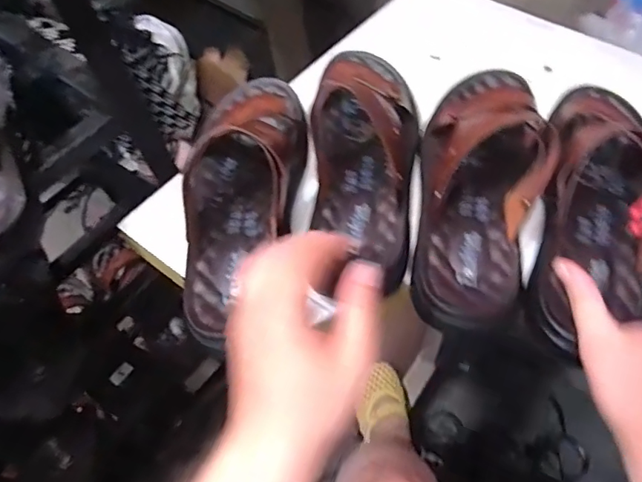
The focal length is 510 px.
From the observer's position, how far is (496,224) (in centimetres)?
42.5

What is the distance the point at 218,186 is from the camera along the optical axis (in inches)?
19.15

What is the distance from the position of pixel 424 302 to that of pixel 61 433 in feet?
1.99

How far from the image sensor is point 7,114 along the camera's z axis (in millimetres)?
436

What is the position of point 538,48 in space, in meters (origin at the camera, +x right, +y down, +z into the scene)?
(0.269, -0.238, 0.591)

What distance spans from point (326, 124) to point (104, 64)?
205 millimetres

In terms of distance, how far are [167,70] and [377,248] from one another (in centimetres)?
120.6

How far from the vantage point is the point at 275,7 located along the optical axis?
4.469ft

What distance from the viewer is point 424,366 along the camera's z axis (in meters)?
1.07

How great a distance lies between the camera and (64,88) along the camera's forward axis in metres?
0.51

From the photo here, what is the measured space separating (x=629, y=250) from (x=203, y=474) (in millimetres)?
361

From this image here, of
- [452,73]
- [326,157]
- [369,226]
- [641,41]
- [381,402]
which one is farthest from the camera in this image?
[381,402]

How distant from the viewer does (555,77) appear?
1.854 ft

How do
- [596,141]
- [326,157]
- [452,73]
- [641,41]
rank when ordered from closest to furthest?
[596,141] → [326,157] → [452,73] → [641,41]

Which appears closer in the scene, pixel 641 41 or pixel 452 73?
pixel 452 73

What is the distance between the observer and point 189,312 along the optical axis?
0.41 metres

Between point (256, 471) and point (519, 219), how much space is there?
10.77 inches

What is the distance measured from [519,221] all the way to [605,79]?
0.28 meters

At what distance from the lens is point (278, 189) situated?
1.332 feet

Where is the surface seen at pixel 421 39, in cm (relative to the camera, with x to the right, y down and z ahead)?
(12.8, -25.5, 61.8)

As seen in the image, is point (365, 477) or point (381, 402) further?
point (381, 402)

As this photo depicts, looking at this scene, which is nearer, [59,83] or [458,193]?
[458,193]

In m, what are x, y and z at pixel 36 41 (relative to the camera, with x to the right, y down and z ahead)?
(-0.284, -0.201, 0.531)
